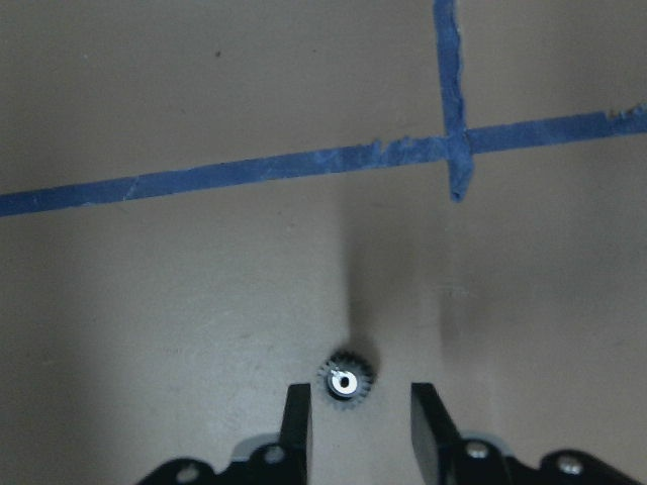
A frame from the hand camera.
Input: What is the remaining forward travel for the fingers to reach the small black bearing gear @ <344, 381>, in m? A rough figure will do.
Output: 0.03
